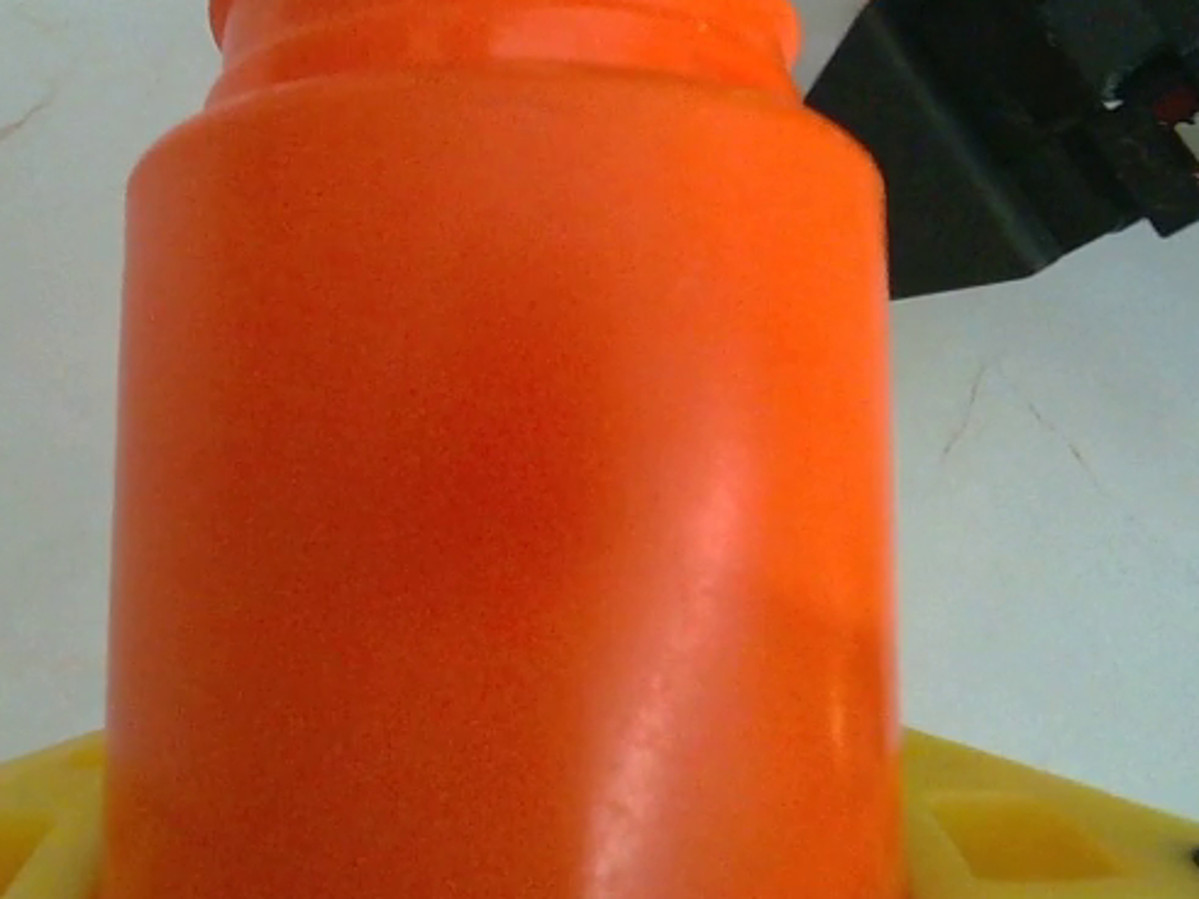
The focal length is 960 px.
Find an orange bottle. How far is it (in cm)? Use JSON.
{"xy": [501, 448], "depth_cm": 5.4}
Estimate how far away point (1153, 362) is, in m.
0.291
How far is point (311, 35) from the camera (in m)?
0.062
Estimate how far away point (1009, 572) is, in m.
0.253
